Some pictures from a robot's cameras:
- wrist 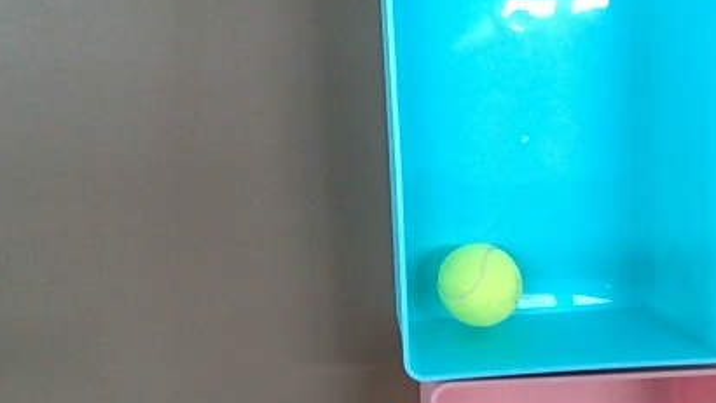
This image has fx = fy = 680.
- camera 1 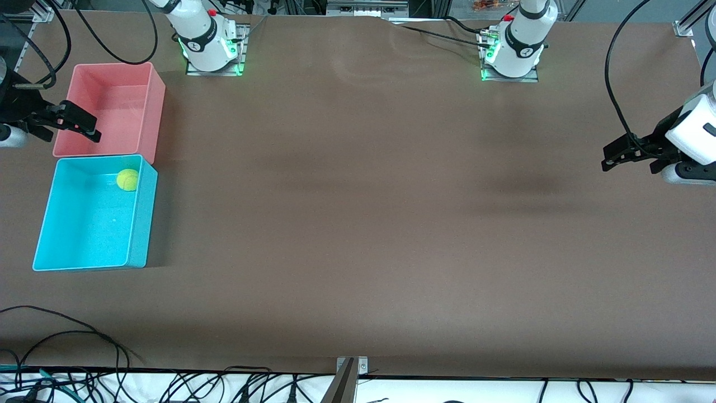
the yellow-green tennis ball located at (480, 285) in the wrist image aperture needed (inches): 2.6
